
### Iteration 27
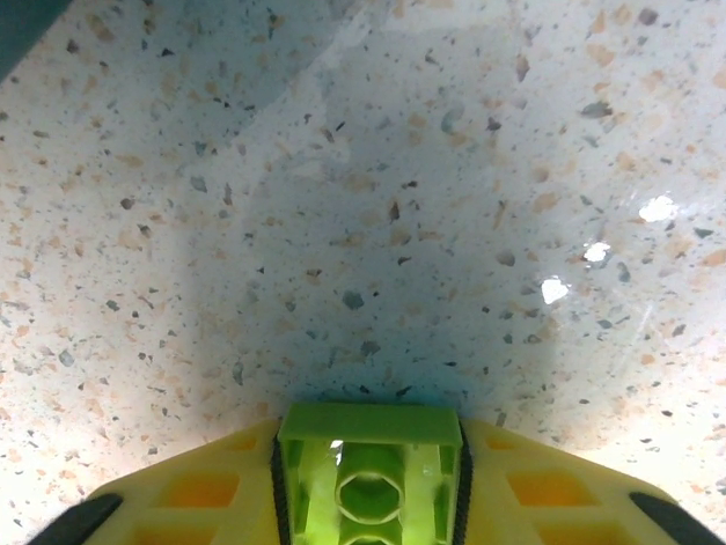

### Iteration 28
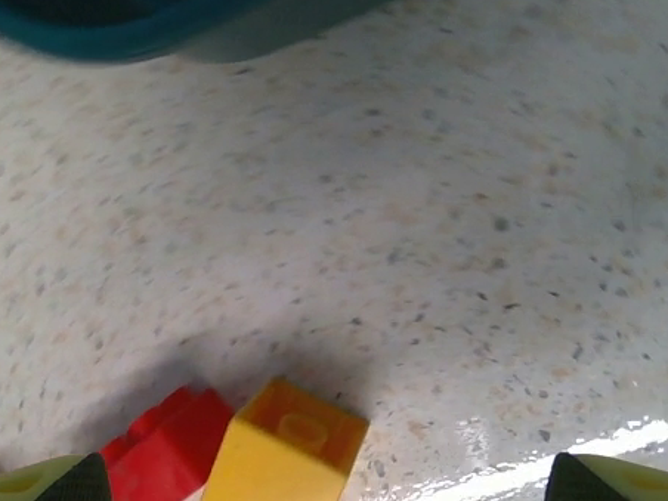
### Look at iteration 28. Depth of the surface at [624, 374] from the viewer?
5.8 inches

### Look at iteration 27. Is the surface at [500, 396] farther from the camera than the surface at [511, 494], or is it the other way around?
the surface at [500, 396]

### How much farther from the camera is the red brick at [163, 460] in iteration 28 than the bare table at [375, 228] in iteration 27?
2.6 inches

